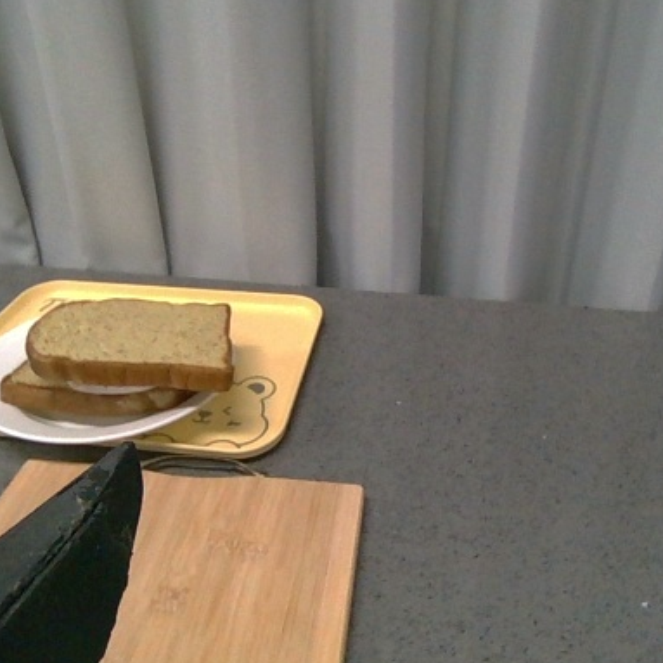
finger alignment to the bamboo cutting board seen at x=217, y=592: Left: 8 cm, then down: 26 cm
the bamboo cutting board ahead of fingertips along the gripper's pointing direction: 18 cm
